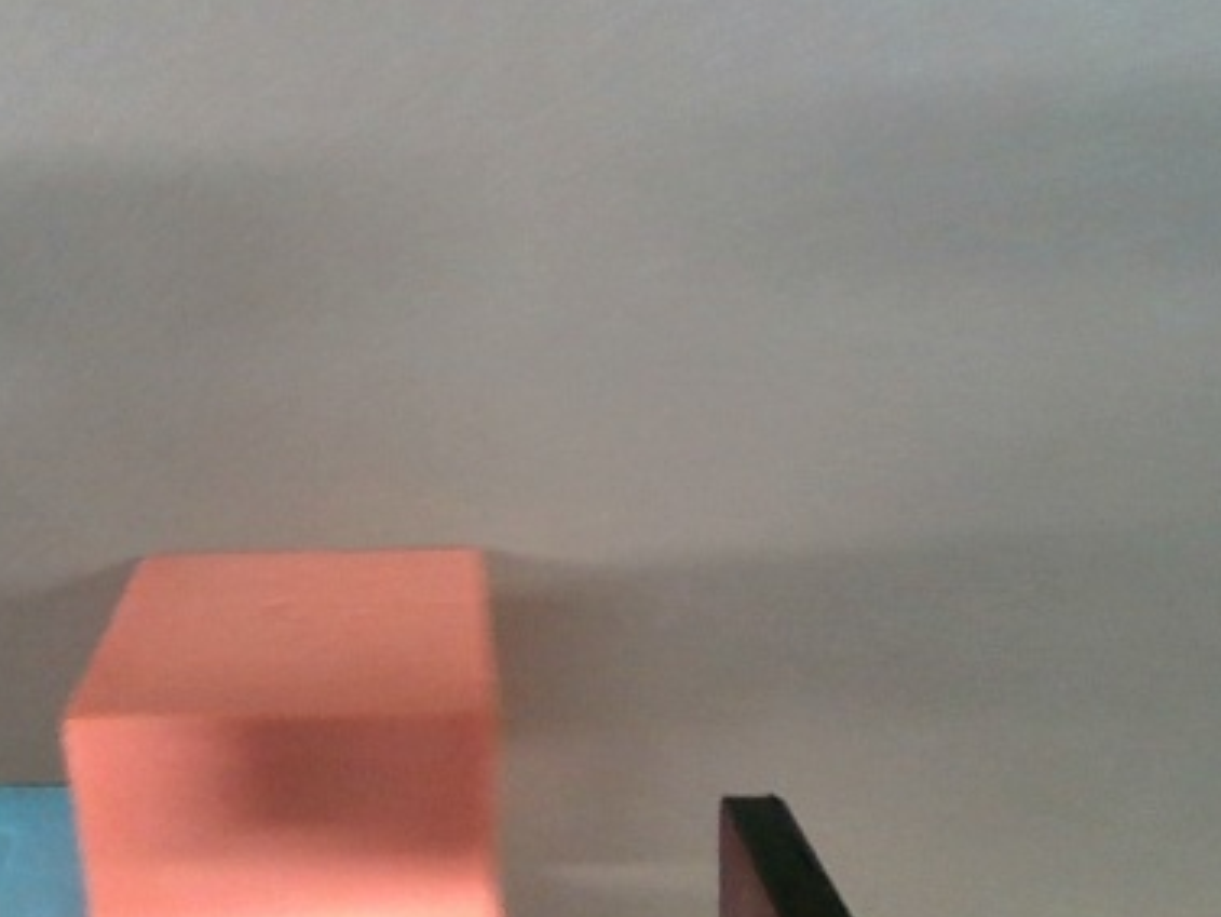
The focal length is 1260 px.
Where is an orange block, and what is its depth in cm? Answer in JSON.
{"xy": [283, 714], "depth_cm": 18.0}
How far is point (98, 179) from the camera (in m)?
0.218
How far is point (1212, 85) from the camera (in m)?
0.213
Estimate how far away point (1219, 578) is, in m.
0.236
